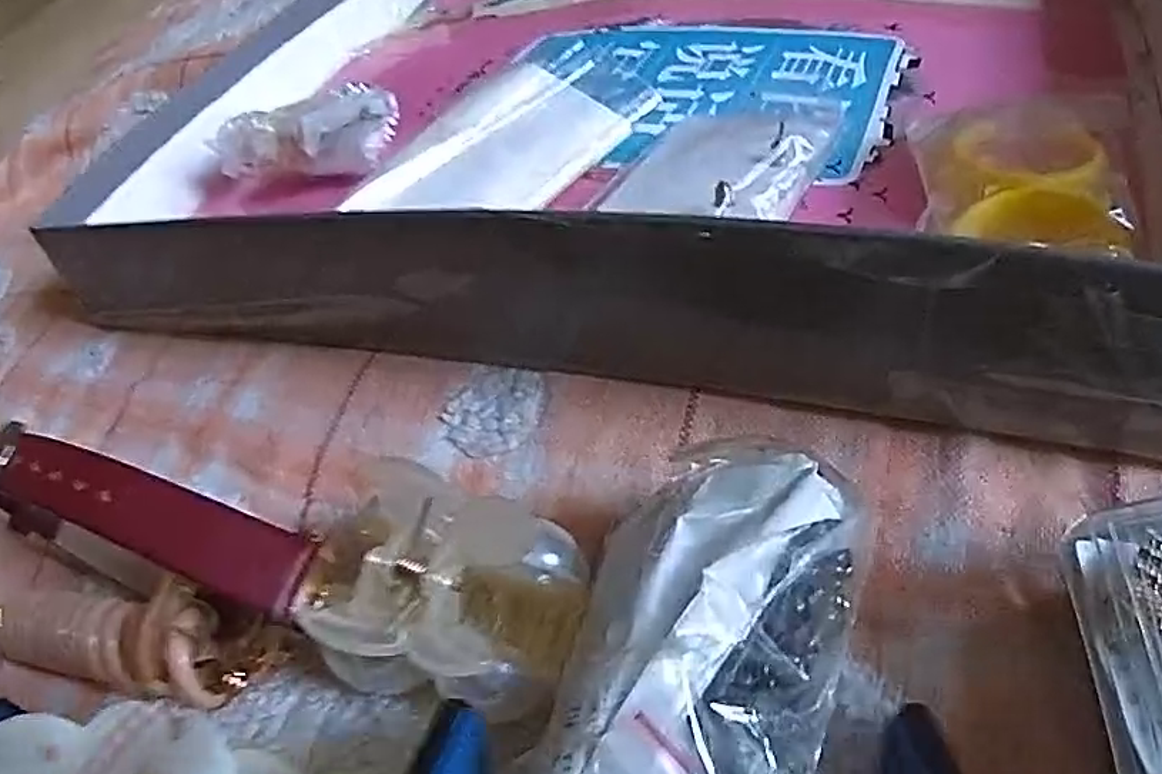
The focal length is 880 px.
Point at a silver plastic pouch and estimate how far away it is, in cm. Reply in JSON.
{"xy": [692, 679], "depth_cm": 10.5}
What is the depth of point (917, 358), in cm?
13.5
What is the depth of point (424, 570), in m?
0.13
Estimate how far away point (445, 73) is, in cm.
26.9
